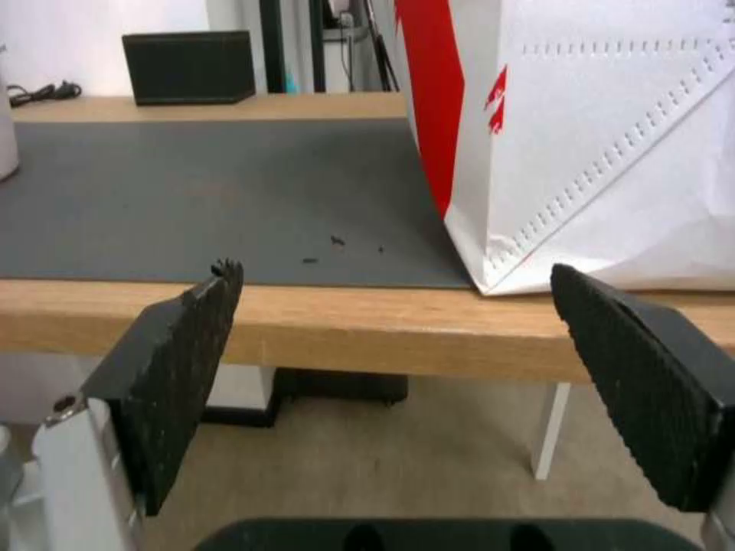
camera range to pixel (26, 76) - 84 centimetres
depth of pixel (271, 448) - 111 centimetres
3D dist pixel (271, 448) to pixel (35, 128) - 81 centimetres
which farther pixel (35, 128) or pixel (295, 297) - Pixel (35, 128)
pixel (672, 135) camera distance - 17 centimetres
